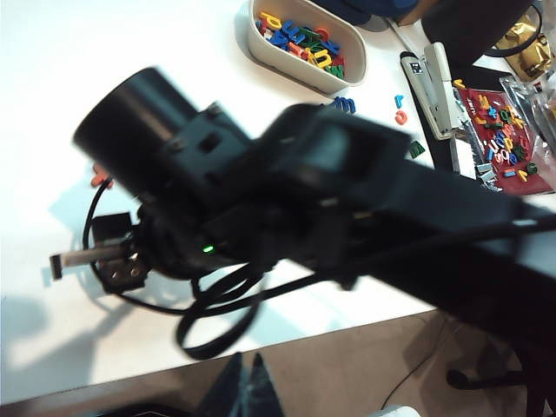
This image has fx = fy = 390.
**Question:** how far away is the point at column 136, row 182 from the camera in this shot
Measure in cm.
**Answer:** 18.8 centimetres.

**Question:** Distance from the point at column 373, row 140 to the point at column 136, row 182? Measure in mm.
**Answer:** 112 millimetres.

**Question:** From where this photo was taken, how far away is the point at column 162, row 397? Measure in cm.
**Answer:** 105.2 centimetres.

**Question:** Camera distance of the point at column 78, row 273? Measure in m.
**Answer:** 0.363 metres.

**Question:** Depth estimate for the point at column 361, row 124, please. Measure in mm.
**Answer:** 163 millimetres.

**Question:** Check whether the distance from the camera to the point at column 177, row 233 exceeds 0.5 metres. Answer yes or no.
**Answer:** No.

